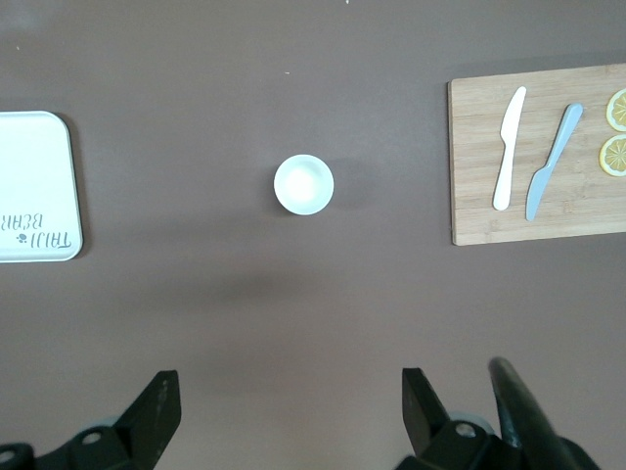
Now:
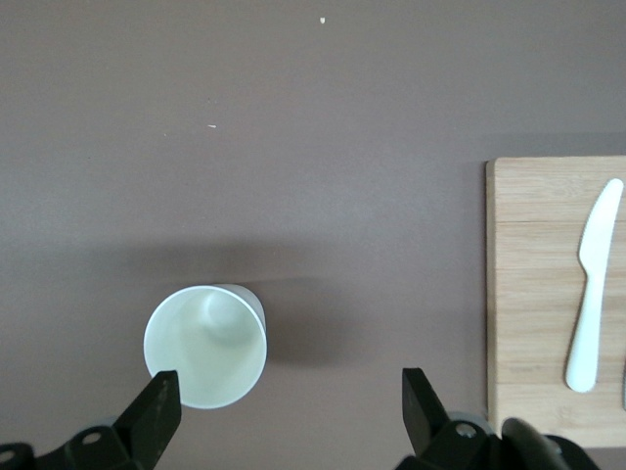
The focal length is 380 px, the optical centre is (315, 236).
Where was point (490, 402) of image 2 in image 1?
[452, 221]
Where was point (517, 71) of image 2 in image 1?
[466, 24]
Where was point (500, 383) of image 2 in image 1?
[457, 209]
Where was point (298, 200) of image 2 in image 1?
[339, 113]
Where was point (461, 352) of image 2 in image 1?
[435, 194]
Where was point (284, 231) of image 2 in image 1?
[332, 132]
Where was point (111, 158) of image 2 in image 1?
[231, 96]
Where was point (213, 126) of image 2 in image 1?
[287, 73]
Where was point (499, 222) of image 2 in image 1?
[454, 117]
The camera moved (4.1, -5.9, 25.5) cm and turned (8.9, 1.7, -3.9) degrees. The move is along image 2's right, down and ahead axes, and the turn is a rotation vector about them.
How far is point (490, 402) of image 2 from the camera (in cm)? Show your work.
In image 1: (452, 221)
Lens distortion: small
Corrected for the turn = (452, 221) rotated by (-8.9, -1.7, 3.9) degrees = (439, 289)
Parallax in y = 289 - 402 = -113 px
Pixels from centre = 289 - 236 = 53 px
Depth = (focal length · move down - pixels from centre · move ahead) / parallax = (380 · (-5.9) - 53 · 25.5) / (-113) = (-2242 - 1351.5) / (-113) = -3593.5 / (-113) = 31.8 cm
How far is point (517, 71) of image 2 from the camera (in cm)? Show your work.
In image 1: (466, 24)
Lens distortion: small
Corrected for the turn = (466, 24) rotated by (-8.9, -1.7, 3.9) degrees = (455, 107)
Parallax in x = 455 - 517 = -62 px
Pixels from centre = 455 - 315 = 140 px
Depth = (focal length · move right - pixels from centre · move ahead) / parallax = (380 · 4.1 - 140 · 25.5) / (-62) = (1558 - 3570) / (-62) = -2012 / (-62) = 32.5 cm
